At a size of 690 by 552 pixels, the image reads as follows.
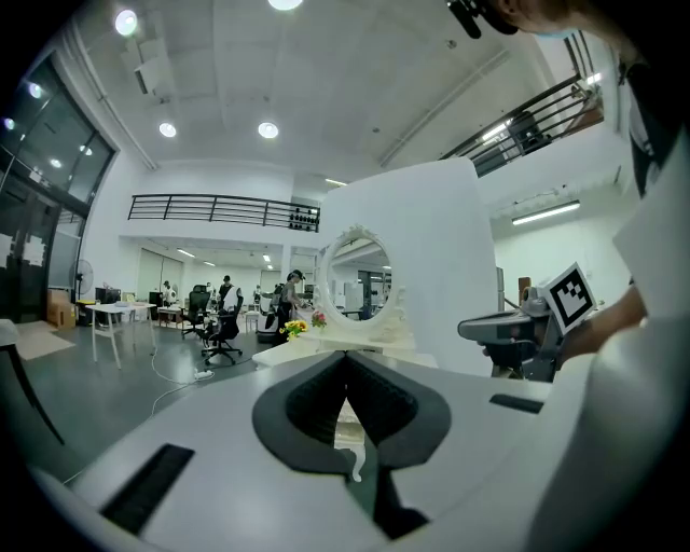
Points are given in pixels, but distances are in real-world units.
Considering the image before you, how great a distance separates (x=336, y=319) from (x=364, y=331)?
204 millimetres

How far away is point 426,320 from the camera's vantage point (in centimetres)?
110.3

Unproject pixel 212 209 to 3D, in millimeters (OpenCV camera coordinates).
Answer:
(-3533, -1725, 3471)

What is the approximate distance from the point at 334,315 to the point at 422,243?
86.3 cm

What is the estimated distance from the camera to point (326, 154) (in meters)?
4.334

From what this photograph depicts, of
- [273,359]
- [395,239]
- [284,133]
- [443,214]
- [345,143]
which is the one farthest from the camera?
[345,143]

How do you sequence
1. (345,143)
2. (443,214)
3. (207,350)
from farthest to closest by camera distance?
(345,143)
(207,350)
(443,214)

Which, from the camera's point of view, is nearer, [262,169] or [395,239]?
[395,239]

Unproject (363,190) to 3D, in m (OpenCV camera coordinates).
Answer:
(0.249, -1.141, 2.058)

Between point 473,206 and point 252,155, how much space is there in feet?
18.175

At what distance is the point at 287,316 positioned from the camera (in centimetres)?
274.2

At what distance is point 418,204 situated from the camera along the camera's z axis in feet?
4.075

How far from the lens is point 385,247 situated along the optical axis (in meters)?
1.014

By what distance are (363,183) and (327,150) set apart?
10.971ft

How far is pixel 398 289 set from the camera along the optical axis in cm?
96.6

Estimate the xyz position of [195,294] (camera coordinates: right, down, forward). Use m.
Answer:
(-3.052, 0.422, 2.618)

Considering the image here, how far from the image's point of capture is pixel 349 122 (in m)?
3.451

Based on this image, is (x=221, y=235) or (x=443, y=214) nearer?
(x=443, y=214)

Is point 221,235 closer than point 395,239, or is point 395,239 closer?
point 395,239

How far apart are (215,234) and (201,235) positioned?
15.10 inches

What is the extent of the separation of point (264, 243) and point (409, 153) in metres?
5.133

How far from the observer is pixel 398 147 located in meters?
4.106

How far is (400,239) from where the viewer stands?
140.4cm
